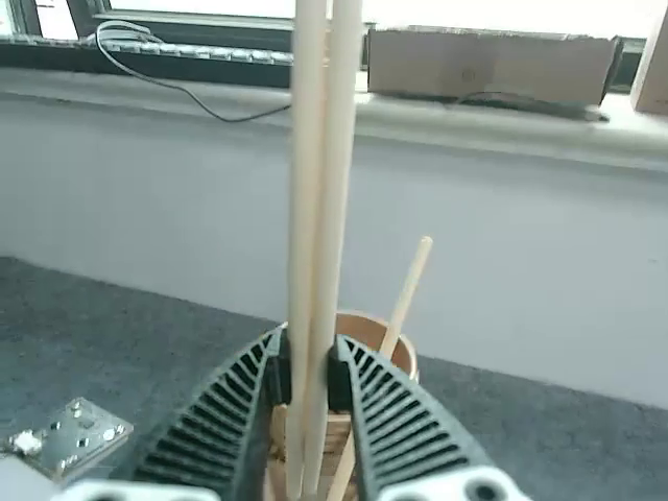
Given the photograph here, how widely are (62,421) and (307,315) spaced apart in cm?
39.4

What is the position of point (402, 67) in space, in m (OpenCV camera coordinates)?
(0.046, -0.151, 0.388)

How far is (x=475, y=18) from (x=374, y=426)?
25.43 inches

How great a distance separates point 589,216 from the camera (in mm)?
390

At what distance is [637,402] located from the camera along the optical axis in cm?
44.8

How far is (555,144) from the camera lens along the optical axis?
35.8 cm

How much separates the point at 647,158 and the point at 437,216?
16.7 cm

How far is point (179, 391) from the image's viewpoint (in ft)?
1.452

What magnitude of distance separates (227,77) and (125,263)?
0.964 feet

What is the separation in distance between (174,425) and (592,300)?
416 mm

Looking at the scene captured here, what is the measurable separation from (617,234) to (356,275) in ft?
0.789

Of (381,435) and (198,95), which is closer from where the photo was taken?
(381,435)

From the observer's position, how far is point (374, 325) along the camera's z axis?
0.843ft

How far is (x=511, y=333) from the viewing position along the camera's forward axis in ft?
1.514

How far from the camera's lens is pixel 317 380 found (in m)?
0.129

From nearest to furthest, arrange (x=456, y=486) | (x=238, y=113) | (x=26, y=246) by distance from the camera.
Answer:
(x=456, y=486), (x=238, y=113), (x=26, y=246)

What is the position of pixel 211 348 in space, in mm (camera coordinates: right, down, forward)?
(-144, 103, 499)

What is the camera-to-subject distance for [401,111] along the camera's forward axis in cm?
38.5

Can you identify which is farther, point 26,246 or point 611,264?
point 26,246

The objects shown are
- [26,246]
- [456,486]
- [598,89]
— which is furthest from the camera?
[26,246]

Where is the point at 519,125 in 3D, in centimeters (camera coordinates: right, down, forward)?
(13.0, -9.5, 35.8)

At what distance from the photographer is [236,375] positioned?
0.108 meters

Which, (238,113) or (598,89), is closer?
(598,89)
